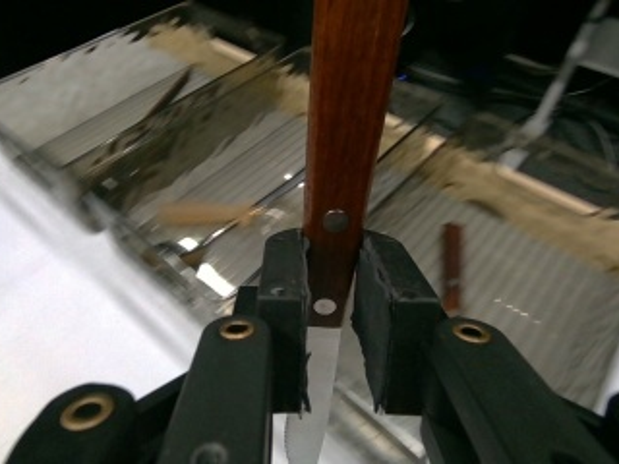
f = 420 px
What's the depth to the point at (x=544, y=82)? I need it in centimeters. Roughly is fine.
172 cm

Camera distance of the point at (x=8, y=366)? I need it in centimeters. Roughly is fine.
28 cm

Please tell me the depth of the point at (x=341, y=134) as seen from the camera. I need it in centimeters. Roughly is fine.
8 cm

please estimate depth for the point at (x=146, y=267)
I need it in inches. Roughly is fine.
12 in

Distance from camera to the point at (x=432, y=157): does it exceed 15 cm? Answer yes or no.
Yes

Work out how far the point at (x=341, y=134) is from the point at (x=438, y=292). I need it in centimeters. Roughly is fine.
27 cm

